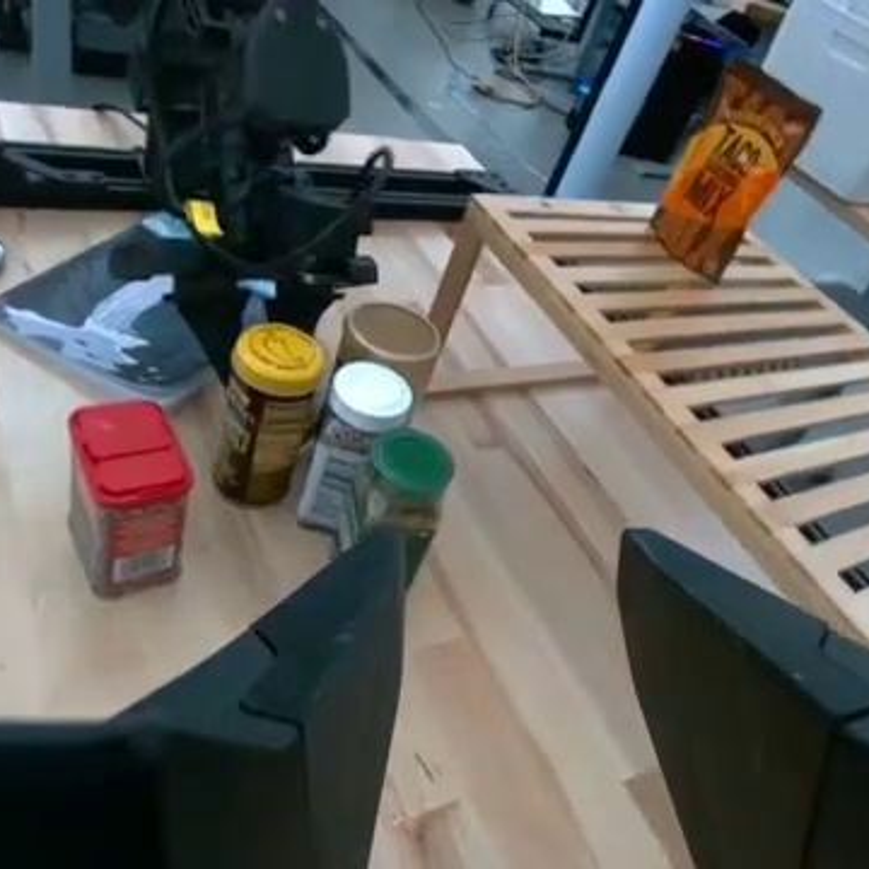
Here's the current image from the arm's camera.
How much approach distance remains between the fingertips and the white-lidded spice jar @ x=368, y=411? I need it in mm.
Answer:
Approx. 295 mm.
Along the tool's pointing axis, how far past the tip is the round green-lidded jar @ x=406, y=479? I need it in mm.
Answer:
Approx. 261 mm.
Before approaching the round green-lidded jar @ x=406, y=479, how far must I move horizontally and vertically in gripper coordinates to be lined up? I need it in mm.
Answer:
Left: 32 mm; down: 102 mm.
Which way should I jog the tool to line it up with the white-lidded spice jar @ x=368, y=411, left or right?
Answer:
Left.
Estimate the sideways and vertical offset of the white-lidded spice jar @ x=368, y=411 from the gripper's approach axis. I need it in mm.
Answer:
Left: 54 mm; down: 79 mm.
